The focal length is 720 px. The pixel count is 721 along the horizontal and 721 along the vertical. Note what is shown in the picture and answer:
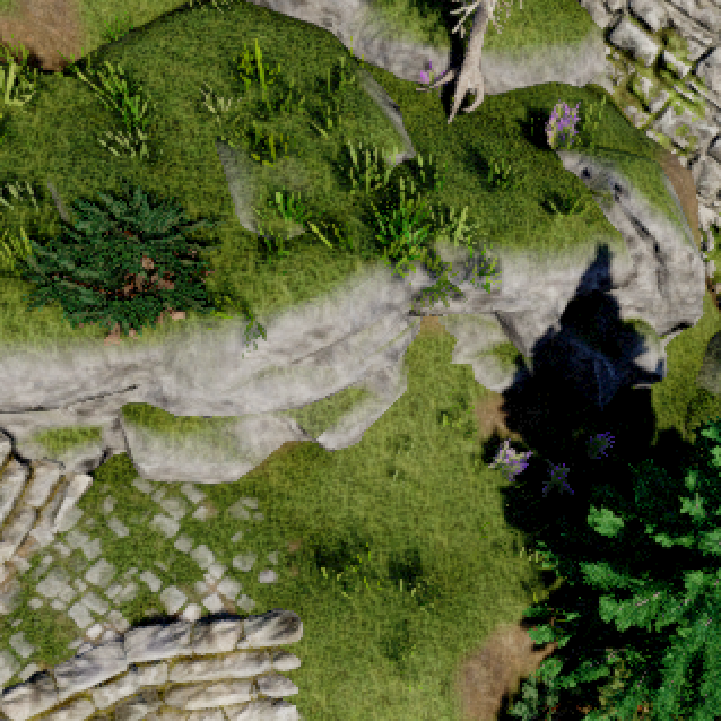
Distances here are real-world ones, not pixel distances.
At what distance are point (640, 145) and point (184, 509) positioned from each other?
364 inches

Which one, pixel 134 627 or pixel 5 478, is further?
pixel 5 478

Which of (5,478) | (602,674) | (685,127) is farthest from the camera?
(685,127)

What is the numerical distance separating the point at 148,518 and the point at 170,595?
1.21m

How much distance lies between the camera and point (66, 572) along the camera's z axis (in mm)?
10074

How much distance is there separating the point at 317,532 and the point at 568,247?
5.52 meters

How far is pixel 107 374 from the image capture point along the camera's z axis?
974cm

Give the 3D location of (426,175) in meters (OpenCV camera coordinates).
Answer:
(1.04, -2.70, 10.89)

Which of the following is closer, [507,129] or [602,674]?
[602,674]

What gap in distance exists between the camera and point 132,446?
10.8 m

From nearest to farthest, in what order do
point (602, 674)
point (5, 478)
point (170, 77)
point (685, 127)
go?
point (602, 674) → point (5, 478) → point (170, 77) → point (685, 127)

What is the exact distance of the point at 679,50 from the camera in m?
12.2

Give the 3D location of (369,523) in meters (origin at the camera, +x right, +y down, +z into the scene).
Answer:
(0.18, 2.42, 10.57)

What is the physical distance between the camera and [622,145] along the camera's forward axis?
11554 mm

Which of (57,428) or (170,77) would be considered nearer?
(57,428)

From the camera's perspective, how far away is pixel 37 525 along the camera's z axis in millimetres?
10469

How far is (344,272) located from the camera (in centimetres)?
961

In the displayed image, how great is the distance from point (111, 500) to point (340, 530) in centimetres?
324

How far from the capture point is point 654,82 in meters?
12.7

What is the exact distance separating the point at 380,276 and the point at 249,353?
1.98 metres

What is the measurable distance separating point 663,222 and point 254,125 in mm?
6060

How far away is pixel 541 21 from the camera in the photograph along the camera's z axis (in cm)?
1247

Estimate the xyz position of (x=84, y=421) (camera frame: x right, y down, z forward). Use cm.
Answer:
(-379, 91, 1084)
